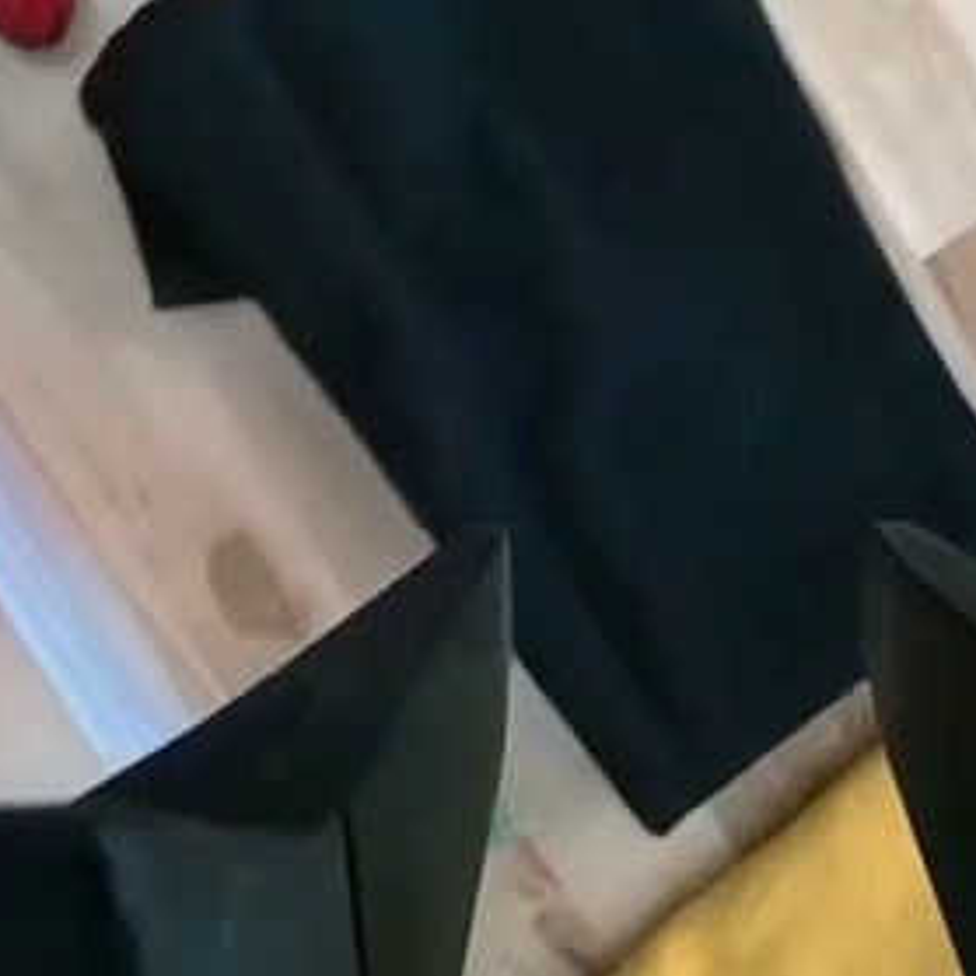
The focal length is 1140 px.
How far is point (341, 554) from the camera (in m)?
0.289
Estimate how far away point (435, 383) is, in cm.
27.8
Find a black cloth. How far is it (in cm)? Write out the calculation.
Pixel: (543, 271)
Opposite edges: (363, 441), (845, 176)
Size in the image = √((845 - 363)² + (441 - 176)²) = 550 px
True size ≈ 14.2 cm
Distance = focal length · true size / size in the image = 1140 · 14.2 / 550 = 29.4 cm
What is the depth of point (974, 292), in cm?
31.8
